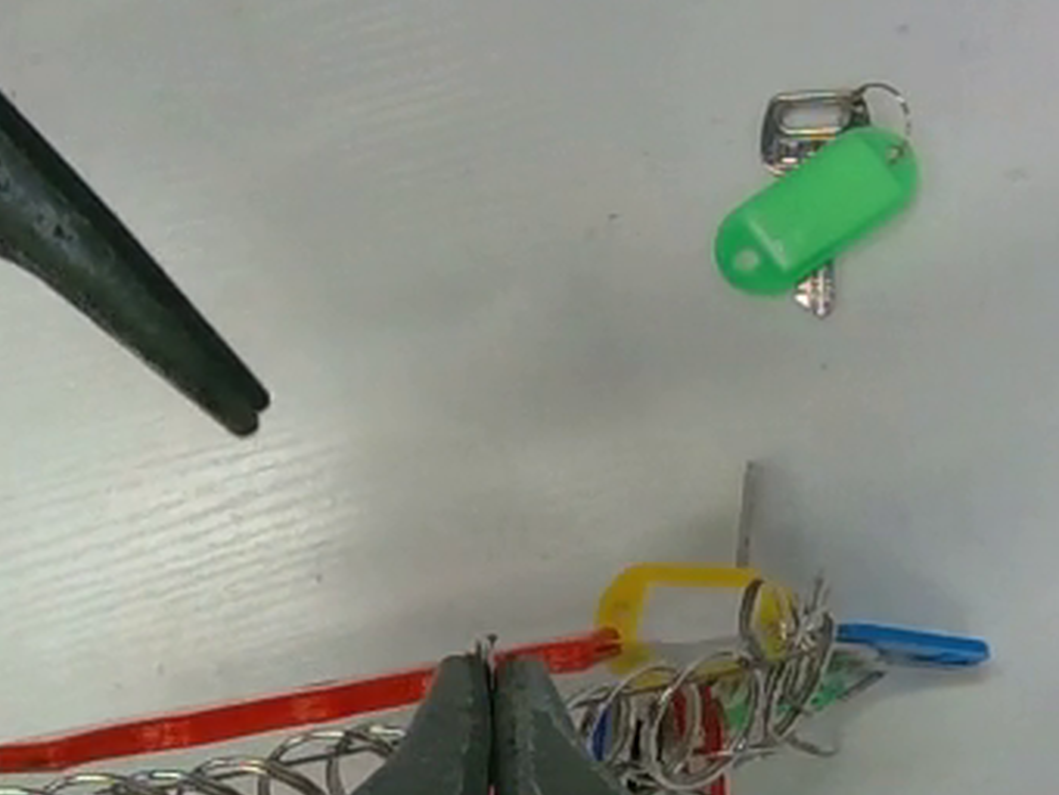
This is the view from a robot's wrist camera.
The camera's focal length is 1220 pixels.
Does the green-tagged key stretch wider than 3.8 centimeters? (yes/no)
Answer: no
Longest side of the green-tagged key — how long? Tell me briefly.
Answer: 4.8 centimeters or so.
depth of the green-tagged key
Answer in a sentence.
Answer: Its depth is about 26.3 centimeters.
